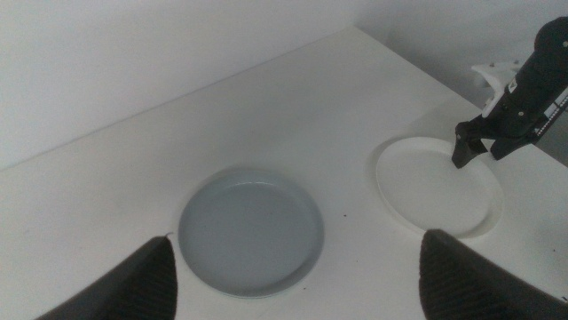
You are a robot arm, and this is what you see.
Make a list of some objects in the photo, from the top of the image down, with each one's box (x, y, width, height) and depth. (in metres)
- white plate: [376, 137, 127, 101], 0.607 m
- gray plate: [178, 171, 146, 127], 0.527 m

